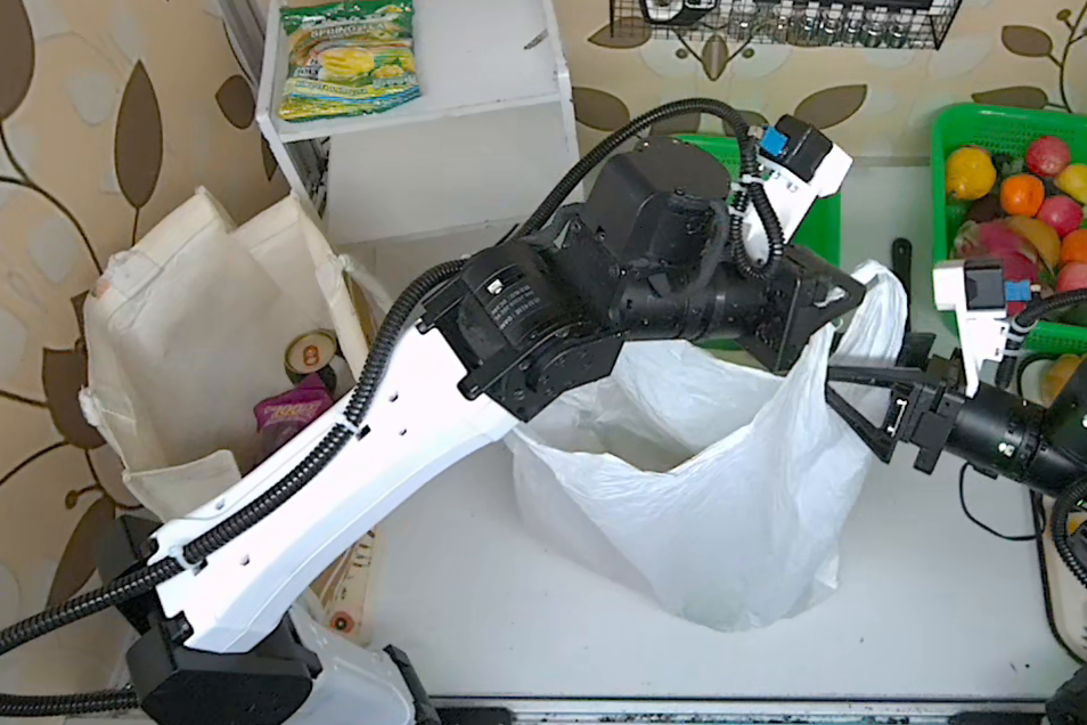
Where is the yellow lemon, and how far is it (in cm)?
(971, 172), 109.6 cm
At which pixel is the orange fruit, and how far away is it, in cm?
(1022, 194), 110.6 cm
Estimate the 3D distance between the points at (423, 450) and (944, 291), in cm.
36.0
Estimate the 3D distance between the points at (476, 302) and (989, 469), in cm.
37.7
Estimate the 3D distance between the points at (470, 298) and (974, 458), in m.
0.368
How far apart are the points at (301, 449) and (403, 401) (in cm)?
5.8
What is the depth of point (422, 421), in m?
0.408
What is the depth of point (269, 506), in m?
0.395
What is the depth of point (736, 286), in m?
0.499
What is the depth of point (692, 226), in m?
0.438
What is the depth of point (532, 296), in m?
0.425
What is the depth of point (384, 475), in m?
0.406
